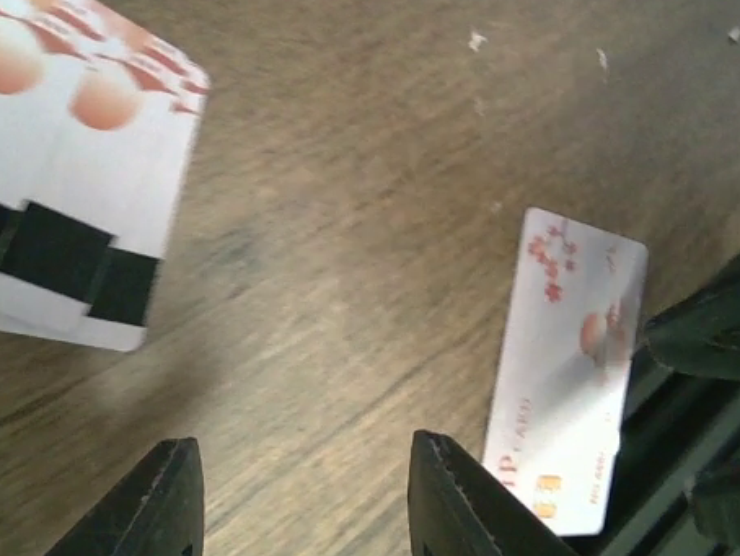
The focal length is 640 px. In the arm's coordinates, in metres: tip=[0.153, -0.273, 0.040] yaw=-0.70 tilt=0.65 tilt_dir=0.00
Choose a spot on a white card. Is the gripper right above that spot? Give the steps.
White card: at (551, 439)
Spot straight below the gripper: (220, 416)
Error right in the image ~ 0.096 m
Error up in the image ~ -0.022 m
Image right, in the arm's axes = (cos(yaw), sin(yaw)) = (cos(-0.70), sin(-0.70)) = (0.765, -0.644)
Image up, in the arm's axes = (-sin(yaw), cos(yaw)) = (0.644, 0.765)
Move = error right * image right + error up * image up = 0.096 * (0.765, -0.644) + (-0.022) * (0.644, 0.765) = (0.059, -0.079) m
Target = tip + move = (0.153, -0.273) + (0.059, -0.079) = (0.212, -0.352) m
Length of the move = sqrt(0.059**2 + (-0.079)**2) = 0.099 m
Lined up (within 0.02 m)? 0.099 >= 0.02, so no
